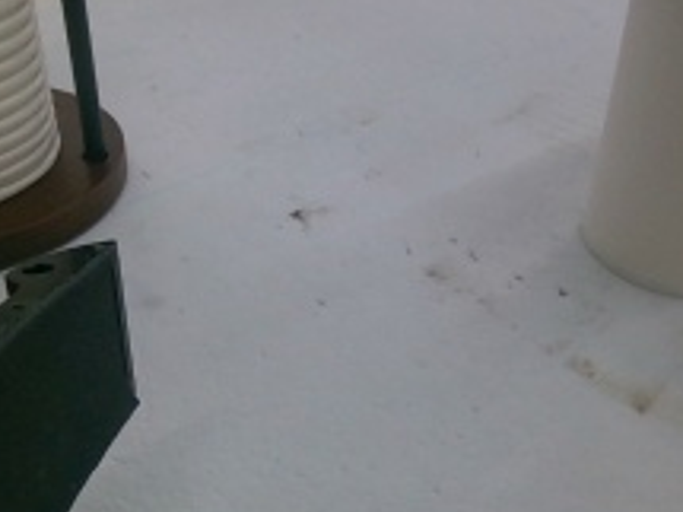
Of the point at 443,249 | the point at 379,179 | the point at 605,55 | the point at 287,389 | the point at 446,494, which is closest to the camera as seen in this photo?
the point at 446,494

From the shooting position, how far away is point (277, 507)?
0.15 metres

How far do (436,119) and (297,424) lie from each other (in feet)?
0.58

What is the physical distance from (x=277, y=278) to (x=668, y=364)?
0.11 m

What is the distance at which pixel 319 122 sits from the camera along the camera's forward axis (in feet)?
0.94

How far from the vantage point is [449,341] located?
0.622 ft

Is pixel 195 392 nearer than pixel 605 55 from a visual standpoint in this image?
Yes

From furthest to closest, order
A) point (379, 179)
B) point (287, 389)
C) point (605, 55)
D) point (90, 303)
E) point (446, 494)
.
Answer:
point (605, 55)
point (379, 179)
point (287, 389)
point (446, 494)
point (90, 303)

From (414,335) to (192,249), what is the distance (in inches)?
2.90

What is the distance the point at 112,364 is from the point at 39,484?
22 millimetres

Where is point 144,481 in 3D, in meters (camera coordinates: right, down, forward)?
(-0.042, 0.048, 0.148)

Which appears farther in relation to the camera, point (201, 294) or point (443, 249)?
point (443, 249)

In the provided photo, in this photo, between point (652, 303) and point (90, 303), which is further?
point (652, 303)

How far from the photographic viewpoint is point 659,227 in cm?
20.1

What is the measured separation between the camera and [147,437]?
157mm

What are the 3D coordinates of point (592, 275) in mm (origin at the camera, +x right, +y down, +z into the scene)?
(81, 6, 219)

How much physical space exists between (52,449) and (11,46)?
14.6 centimetres

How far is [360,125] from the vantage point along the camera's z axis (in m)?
0.29

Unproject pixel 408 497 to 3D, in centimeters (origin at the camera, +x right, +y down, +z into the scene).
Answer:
(1.5, 5.3, 15.0)

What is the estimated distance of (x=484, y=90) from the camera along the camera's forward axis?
0.33 metres

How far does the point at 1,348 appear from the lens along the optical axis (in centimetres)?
7.1

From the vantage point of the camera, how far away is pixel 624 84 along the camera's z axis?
19.5 cm

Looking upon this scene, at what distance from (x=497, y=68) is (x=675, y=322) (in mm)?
190
